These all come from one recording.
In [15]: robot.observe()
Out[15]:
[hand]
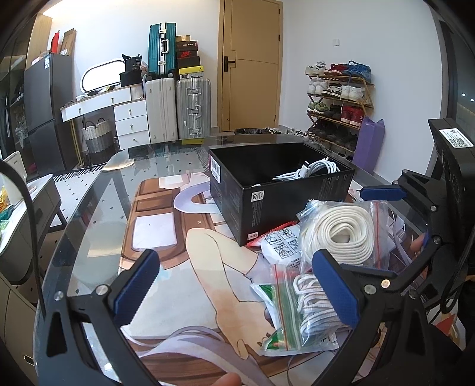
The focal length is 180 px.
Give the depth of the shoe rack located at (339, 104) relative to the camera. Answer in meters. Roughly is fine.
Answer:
about 1.40 m
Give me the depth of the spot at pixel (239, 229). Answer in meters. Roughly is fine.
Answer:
about 0.18 m
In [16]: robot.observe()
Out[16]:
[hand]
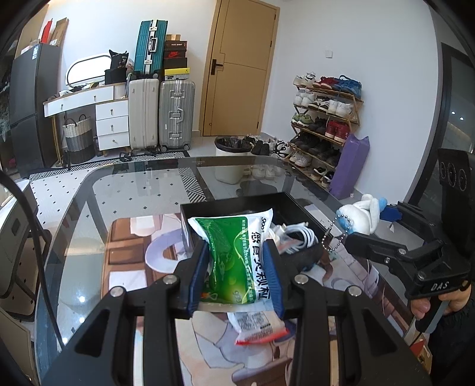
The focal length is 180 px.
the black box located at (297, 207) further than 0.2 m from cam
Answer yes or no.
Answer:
yes
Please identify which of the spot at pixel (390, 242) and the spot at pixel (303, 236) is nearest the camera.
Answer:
the spot at pixel (390, 242)
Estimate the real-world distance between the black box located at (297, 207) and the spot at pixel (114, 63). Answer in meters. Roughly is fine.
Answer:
about 1.92 m
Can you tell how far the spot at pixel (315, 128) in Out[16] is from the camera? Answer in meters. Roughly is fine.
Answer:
about 1.51 m
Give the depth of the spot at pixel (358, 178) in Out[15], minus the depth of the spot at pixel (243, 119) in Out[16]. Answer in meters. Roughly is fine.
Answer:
-2.07 m
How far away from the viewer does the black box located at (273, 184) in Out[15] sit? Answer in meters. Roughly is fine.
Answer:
about 0.17 m
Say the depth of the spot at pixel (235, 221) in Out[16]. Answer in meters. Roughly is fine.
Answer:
about 0.13 m
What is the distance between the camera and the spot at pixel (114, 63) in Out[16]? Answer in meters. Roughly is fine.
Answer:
about 1.05 m
